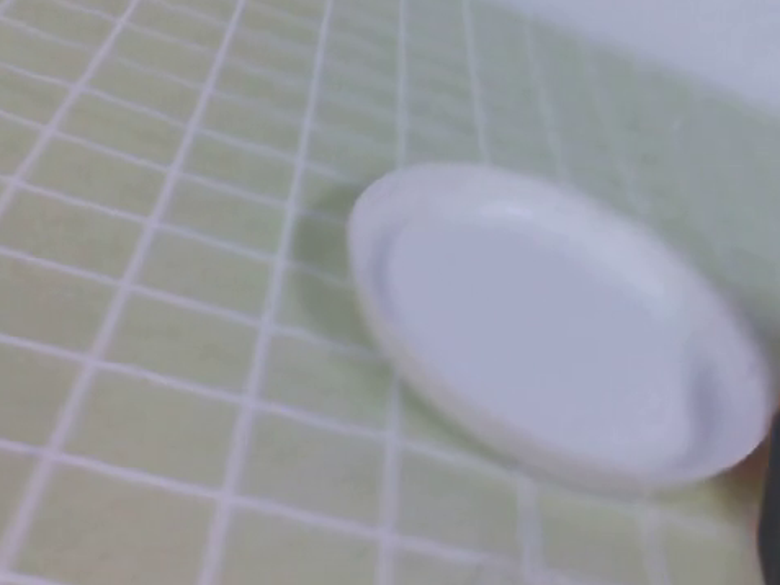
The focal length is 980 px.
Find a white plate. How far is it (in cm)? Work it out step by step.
Location: (543, 322)
Edge pixels: (350, 224), (758, 439)
Apparent size = √((758 - 350)² + (439 - 224)²) = 461 px
Real size ≈ 17.9 cm
Distance = focal length × real size / apparent size = 980 × 17.9 / 461 = 38.1 cm
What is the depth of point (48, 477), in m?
0.261
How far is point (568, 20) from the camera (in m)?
0.763
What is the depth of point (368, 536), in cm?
28.8
